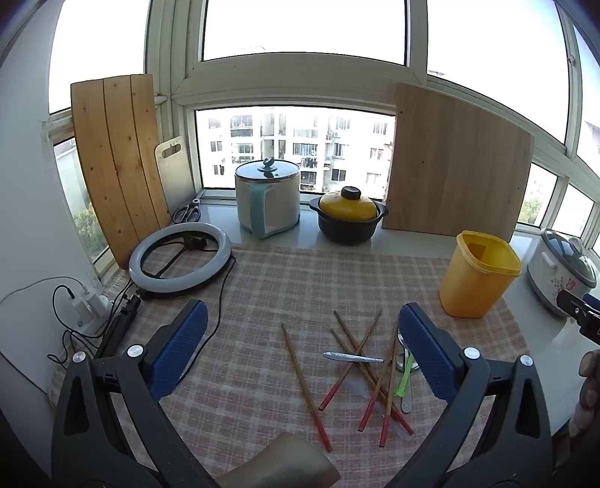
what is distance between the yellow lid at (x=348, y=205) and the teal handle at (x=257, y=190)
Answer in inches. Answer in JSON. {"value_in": 8.3}
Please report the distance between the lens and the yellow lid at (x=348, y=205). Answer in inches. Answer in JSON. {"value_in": 20.8}
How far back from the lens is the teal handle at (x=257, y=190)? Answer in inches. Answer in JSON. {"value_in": 19.2}
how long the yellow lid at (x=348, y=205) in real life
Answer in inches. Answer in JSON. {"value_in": 5.6}
